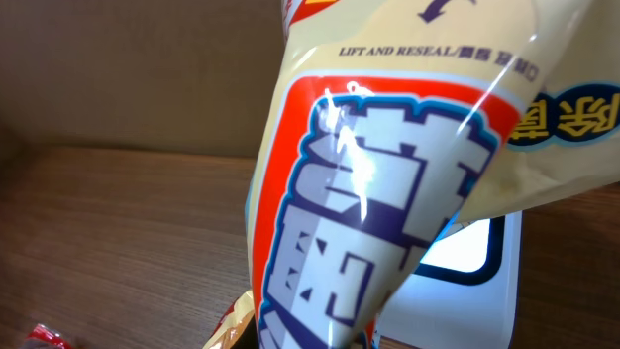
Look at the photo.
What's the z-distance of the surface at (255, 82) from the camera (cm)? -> 30 cm
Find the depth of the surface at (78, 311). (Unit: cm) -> 31 cm
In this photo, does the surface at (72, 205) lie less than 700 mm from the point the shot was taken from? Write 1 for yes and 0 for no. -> 1
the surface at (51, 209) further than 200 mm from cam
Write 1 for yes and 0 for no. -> 1
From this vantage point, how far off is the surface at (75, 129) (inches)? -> 20 in
